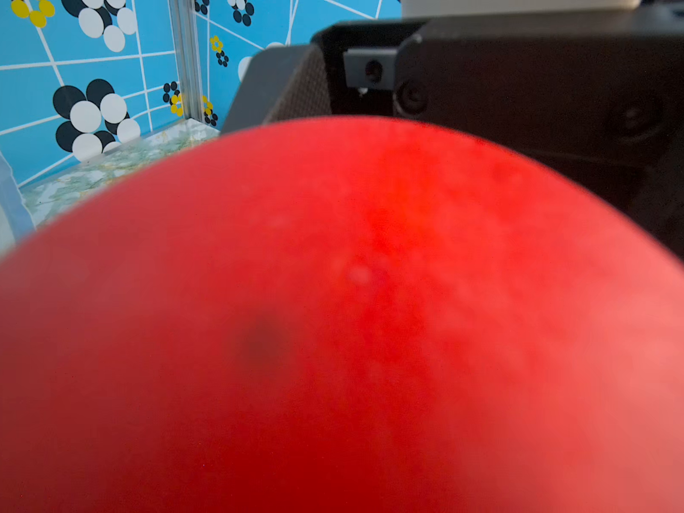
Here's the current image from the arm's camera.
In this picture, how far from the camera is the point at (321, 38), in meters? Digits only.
0.082
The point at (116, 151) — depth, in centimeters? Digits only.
58.5
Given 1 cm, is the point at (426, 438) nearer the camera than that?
no
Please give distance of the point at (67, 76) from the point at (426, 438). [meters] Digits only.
0.745
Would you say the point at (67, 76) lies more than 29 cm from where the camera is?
yes
